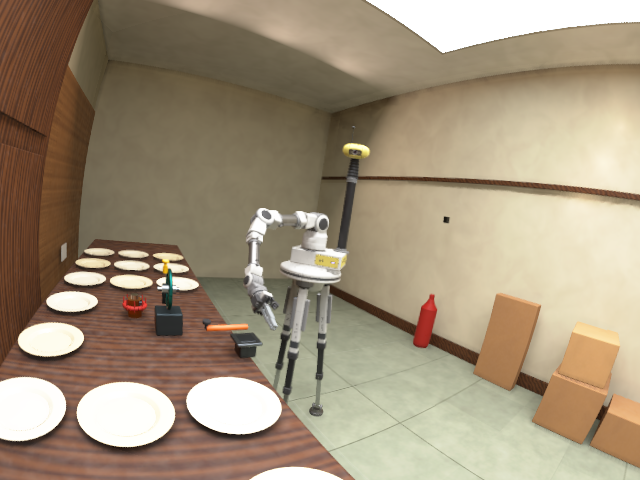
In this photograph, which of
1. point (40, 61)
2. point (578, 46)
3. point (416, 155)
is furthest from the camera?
point (416, 155)

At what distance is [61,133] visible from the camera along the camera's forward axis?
2073 millimetres

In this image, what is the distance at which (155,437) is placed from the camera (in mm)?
517

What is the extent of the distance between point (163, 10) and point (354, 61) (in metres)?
2.292

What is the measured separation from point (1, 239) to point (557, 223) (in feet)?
13.625

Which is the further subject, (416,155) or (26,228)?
(416,155)

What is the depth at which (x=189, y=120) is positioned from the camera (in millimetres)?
4216

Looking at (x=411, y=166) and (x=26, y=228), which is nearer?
(x=26, y=228)

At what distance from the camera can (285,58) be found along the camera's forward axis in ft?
11.253

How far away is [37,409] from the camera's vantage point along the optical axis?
17.24 inches

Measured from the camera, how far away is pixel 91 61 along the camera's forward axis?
2.486m

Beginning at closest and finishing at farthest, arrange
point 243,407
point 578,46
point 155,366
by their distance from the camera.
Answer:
point 243,407 < point 155,366 < point 578,46

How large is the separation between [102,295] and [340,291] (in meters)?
3.907

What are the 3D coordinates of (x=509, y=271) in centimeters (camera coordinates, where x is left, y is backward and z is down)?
(-188.2, -264.1, 31.3)

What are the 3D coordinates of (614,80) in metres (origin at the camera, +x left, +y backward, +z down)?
(-2.718, -1.610, -1.472)

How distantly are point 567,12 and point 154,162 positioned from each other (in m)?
5.151

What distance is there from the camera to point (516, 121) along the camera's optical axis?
258.7cm

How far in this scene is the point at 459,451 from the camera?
149.1cm

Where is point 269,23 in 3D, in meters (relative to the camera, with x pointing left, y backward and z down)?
(0.524, -2.609, -2.246)

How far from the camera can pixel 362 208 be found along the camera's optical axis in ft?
15.154

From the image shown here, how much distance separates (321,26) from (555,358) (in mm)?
3936

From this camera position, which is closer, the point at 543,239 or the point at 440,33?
the point at 440,33

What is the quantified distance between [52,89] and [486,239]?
411.2 centimetres
